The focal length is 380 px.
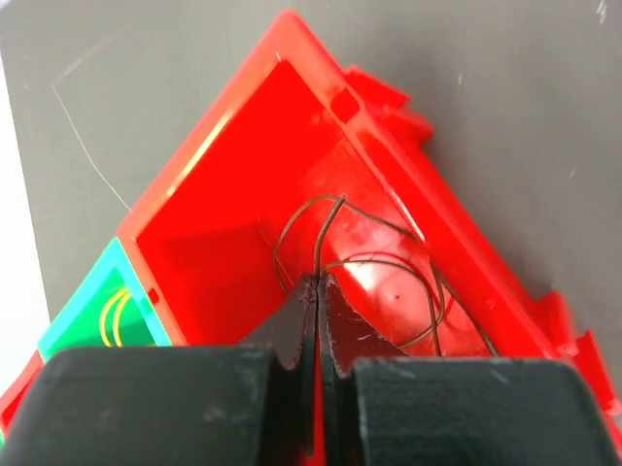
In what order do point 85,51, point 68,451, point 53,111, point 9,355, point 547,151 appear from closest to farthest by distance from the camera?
point 68,451
point 547,151
point 85,51
point 53,111
point 9,355

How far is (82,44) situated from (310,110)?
26.5cm

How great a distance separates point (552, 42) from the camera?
13.9 cm

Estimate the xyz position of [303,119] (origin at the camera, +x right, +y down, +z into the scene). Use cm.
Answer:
(-0.5, -4.3, 14.2)

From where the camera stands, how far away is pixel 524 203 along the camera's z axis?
0.15 m

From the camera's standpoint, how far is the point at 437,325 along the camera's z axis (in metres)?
0.17

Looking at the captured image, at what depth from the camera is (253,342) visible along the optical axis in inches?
3.24

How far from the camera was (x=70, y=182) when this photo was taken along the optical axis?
33.6cm

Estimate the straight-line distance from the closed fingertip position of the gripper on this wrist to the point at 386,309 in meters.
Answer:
0.05

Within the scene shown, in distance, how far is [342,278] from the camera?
0.19m

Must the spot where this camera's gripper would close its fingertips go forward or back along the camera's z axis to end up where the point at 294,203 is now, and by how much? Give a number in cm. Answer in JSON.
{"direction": "forward", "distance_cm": 4.9}

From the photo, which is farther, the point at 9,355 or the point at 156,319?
the point at 9,355

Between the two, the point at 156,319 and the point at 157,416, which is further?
the point at 156,319

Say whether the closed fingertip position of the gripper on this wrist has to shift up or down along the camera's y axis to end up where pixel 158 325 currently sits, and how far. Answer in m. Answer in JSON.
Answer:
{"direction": "down", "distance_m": 0.019}

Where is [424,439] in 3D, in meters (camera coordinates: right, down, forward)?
(0.008, 0.016, 0.029)

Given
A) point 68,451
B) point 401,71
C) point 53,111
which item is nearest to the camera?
point 68,451

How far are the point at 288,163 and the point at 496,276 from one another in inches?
4.06

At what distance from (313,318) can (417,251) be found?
0.09 metres

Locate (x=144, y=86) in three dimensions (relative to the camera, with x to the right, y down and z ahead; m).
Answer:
(-0.121, -0.103, 0.265)

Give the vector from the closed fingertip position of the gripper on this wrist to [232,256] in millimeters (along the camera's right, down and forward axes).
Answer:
(-42, -8, 36)

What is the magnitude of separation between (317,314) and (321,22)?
15.2cm

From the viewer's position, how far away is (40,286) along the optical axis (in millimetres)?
401

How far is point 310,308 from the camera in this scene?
0.345 feet

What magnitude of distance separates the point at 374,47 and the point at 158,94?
158mm

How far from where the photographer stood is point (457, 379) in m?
0.03

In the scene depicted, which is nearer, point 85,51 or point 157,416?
point 157,416

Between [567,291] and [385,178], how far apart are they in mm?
104
